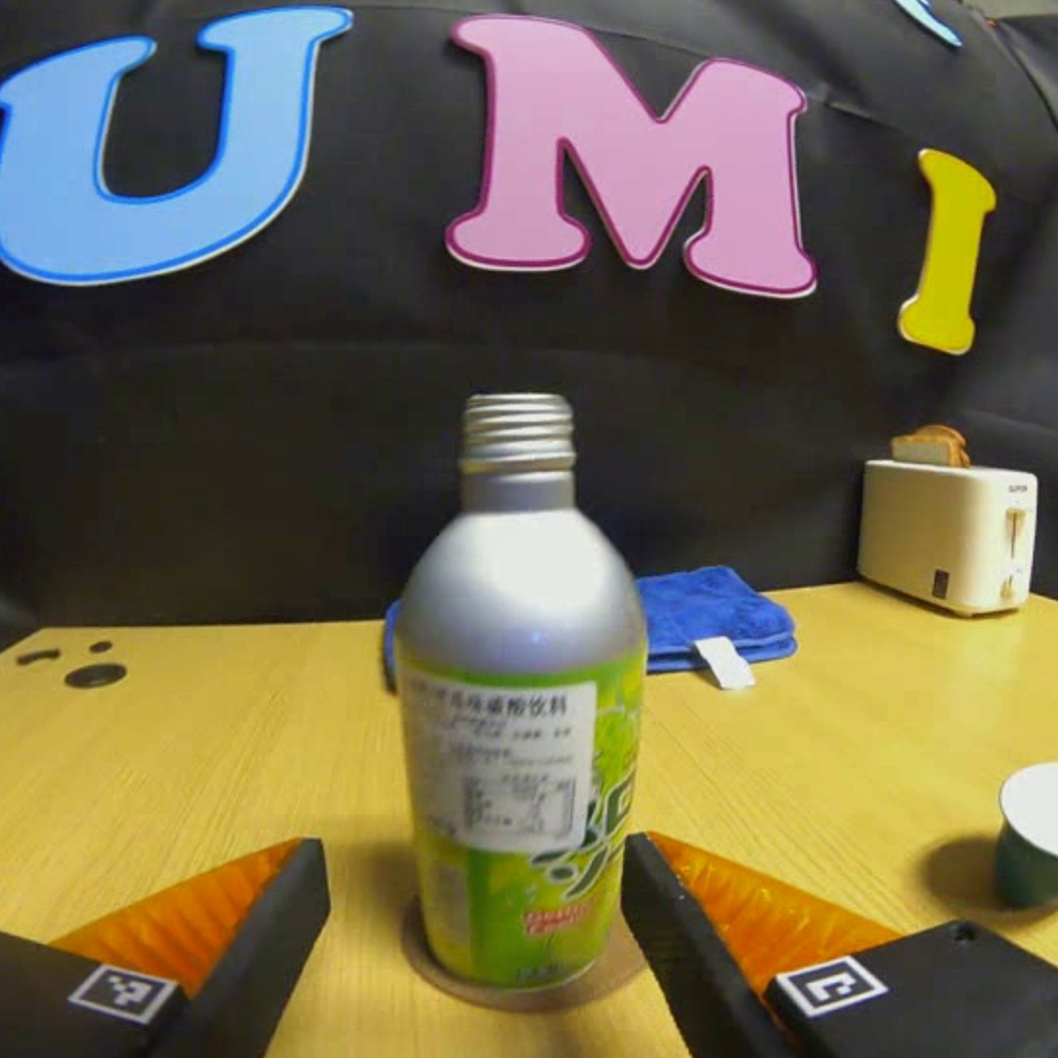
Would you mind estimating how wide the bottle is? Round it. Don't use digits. six centimetres
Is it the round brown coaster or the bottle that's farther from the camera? the round brown coaster
